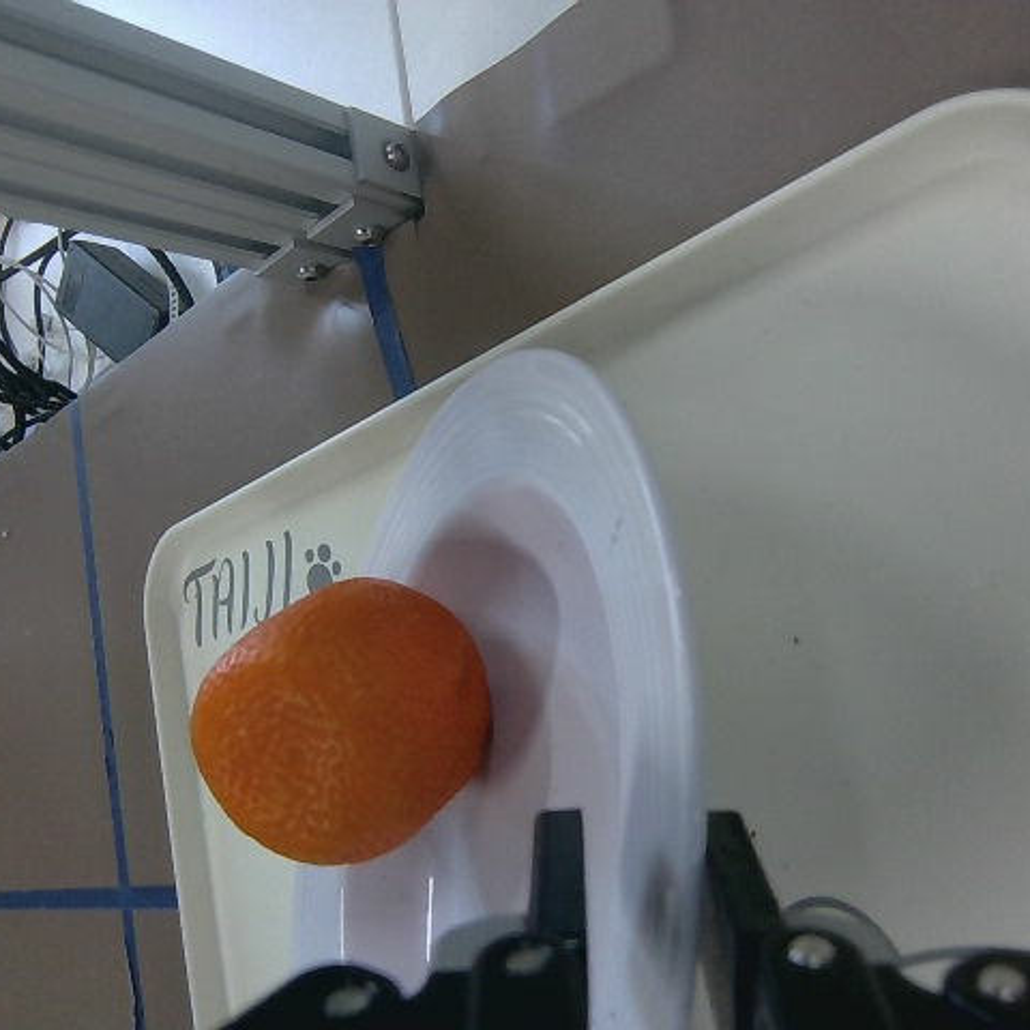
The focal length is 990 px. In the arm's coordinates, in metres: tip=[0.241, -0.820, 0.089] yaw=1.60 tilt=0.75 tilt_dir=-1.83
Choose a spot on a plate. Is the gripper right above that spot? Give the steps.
Plate: at (522, 520)
Where the gripper would land: (652, 876)
Offset right in the image ~ -0.067 m
Offset up in the image ~ 0.066 m
Image right, in the arm's axes = (cos(yaw), sin(yaw)) = (cos(1.60), sin(1.60)) = (-0.029, 1.000)
Image up, in the arm's axes = (-sin(yaw), cos(yaw)) = (-1.000, -0.029)
Move = offset right * image right + offset up * image up = -0.067 * (-0.029, 1.000) + 0.066 * (-1.000, -0.029) = (-0.064, -0.069) m
Goal = tip + move = (0.241, -0.820) + (-0.064, -0.069) = (0.177, -0.889) m
Distance to move = sqrt((-0.064)**2 + (-0.069)**2) = 0.094 m
Lined up (within 0.02 m)? 0.094 >= 0.02, so no
